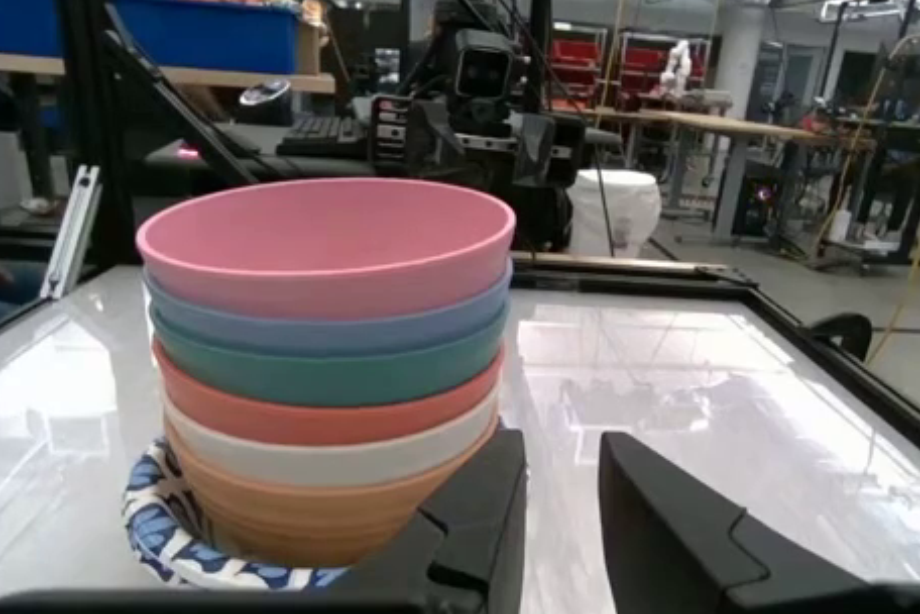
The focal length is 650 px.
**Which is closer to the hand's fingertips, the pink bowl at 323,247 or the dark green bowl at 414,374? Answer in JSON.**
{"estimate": "dark green bowl"}

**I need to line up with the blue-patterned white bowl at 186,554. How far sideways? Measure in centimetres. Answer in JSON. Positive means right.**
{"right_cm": -12.9}

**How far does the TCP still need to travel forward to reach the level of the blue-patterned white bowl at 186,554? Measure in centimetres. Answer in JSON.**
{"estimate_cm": 10.6}

